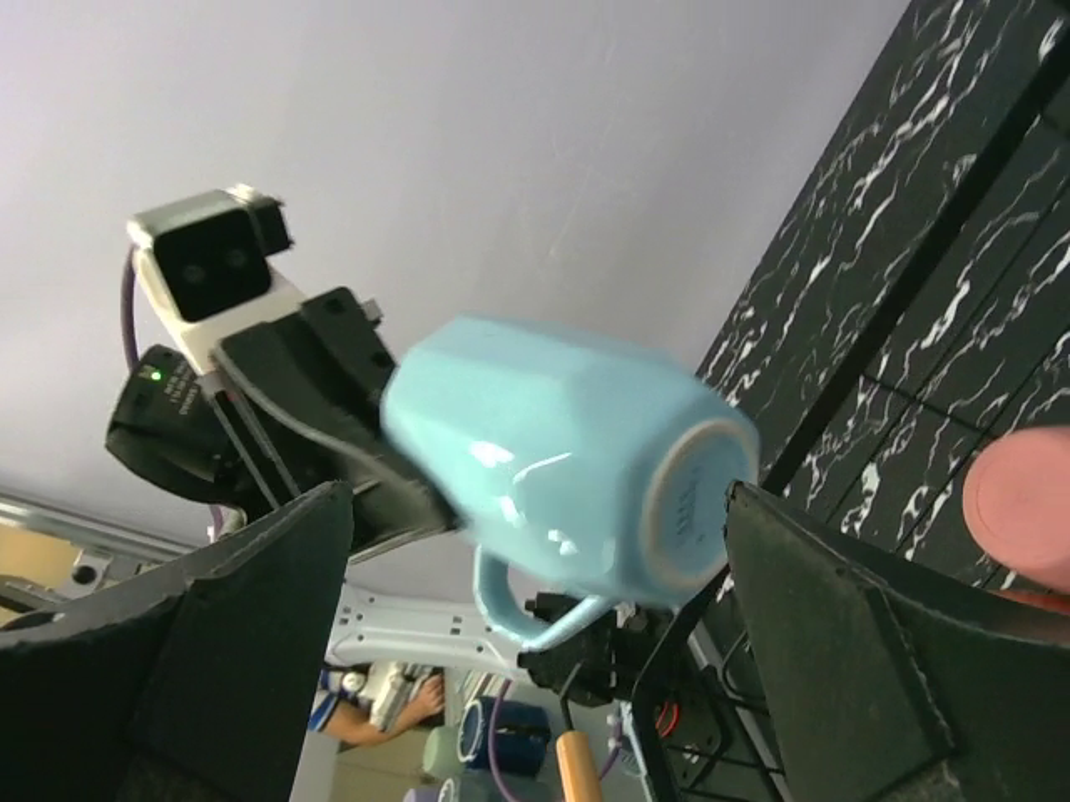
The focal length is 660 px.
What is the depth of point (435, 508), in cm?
19.6
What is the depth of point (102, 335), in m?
0.717
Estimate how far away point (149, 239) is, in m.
0.241
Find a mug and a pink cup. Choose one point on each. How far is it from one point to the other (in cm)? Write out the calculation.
Mug: at (585, 458), depth ≈ 16.1 cm
Pink cup: at (1015, 492), depth ≈ 24.2 cm
Offset in the image plane ≈ 16.8 cm
Depth offset = 24.2 − 16.1 = 8.1 cm
Straight-line distance = √(offset in the image plane² + depth offset²) = √(16.8² + 8.1²) = 18.7 cm
